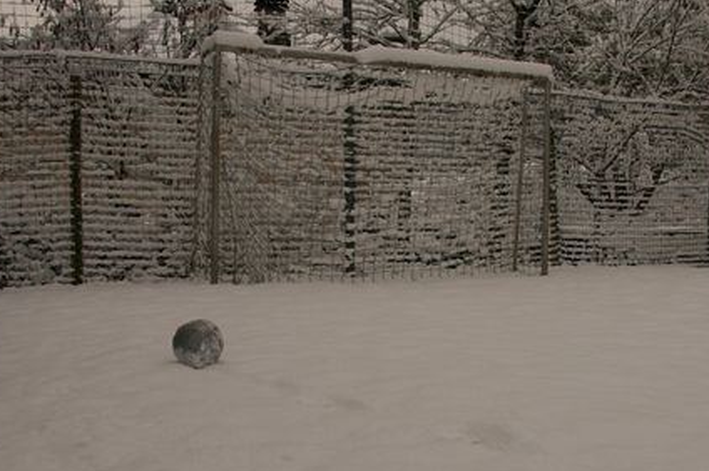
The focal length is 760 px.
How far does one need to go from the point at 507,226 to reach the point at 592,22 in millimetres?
4437

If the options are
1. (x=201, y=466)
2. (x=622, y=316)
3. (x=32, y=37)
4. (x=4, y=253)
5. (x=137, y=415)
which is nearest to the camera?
(x=201, y=466)

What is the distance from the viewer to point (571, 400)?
2.79 meters

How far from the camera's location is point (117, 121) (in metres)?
6.14

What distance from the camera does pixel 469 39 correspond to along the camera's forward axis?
363 inches

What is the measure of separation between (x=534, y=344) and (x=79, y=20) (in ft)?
28.8

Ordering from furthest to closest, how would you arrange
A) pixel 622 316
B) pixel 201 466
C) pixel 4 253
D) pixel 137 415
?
pixel 4 253, pixel 622 316, pixel 137 415, pixel 201 466

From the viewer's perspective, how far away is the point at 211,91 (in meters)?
5.97

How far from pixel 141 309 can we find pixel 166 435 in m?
2.36

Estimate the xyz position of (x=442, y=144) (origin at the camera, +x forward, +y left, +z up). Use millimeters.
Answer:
(6478, -760, 776)

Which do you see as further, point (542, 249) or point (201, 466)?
point (542, 249)

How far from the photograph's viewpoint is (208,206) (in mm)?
6066

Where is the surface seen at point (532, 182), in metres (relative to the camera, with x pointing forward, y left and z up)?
(7.06, -1.68, 0.49)

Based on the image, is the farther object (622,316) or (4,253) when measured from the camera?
(4,253)

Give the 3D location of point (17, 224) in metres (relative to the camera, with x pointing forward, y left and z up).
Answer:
(5.94, 2.49, 0.08)

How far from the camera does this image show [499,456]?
7.44 ft

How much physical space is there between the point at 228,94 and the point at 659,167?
4617 millimetres

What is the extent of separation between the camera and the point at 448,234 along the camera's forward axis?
6.51 meters

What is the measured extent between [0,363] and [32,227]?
103 inches

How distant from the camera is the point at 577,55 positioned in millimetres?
9644

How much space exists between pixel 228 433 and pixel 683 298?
3.94 metres

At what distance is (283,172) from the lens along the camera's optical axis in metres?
6.06
